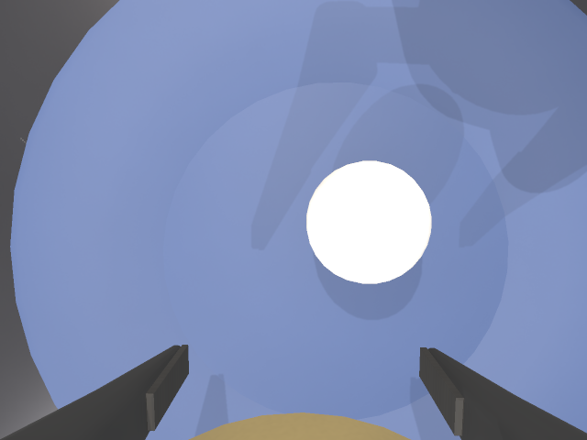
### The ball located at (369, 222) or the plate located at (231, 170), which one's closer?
The ball is closer.

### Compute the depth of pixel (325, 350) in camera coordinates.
It's 17.4 cm away.

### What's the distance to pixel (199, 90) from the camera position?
Estimated at 15.7 cm.

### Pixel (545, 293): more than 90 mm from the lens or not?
Yes

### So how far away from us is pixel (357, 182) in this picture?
The camera is 12.7 cm from pixel (357, 182).

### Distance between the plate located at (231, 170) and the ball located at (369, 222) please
Around 7.0 cm, point to point.

